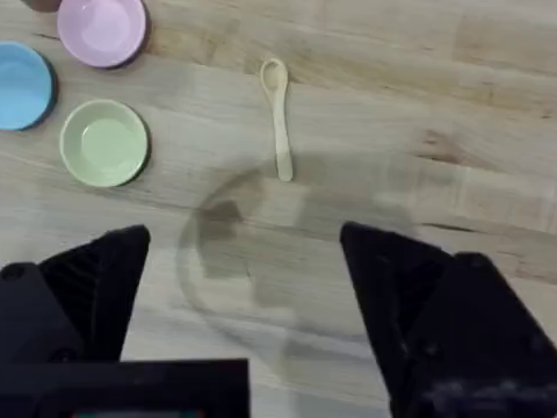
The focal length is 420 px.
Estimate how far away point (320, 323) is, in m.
0.397
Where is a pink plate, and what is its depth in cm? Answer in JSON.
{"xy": [101, 24], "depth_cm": 38.0}
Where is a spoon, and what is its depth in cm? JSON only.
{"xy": [274, 71], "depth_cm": 38.3}
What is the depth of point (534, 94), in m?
0.381
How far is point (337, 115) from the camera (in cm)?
38.6
